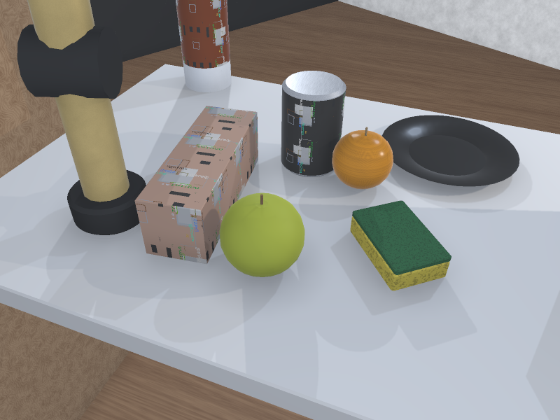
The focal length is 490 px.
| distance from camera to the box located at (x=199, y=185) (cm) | 47.9 |
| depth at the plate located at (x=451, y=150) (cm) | 65.5 |
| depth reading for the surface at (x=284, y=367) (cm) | 40.2 |
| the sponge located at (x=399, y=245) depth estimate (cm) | 47.5 |
